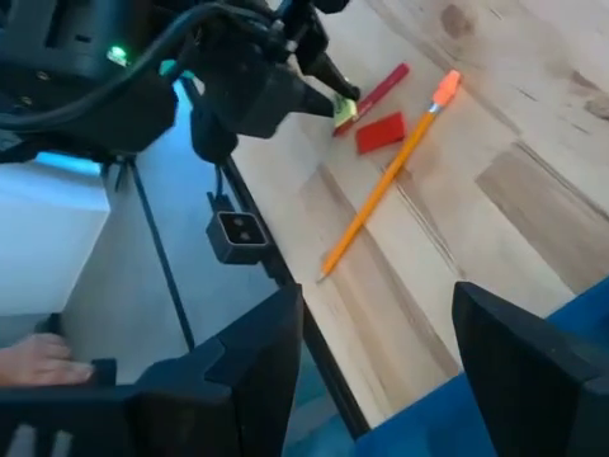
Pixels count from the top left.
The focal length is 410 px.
How far away does the yellow-green eraser at (345,109) sit from the point where this was shot? Round it. Answer: Roughly 35cm.
How far away does the orange pencil at (444,94) sit from the point where this was shot? Round it. Answer: Roughly 29cm.
What lateral offset separates the yellow-green eraser at (345,109) from the gripper's fingertips? Round it. Answer: 1cm left.
Horizontal alignment with the orange pencil at (444,94) requires moving which way, left or right? Answer: Right.
tell me up or down in the wrist image to point at the yellow-green eraser at (345,109) Answer: Up.
